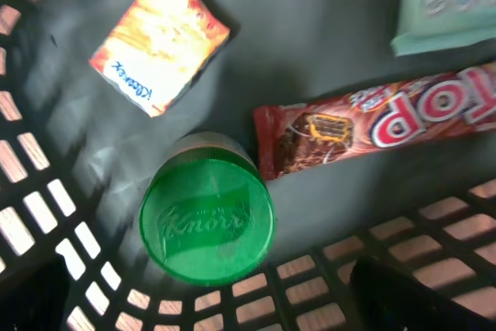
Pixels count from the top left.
The green-lidded jar at pixel (207, 221) lies ahead of the gripper tips, along the gripper axis, by 4.5 cm.
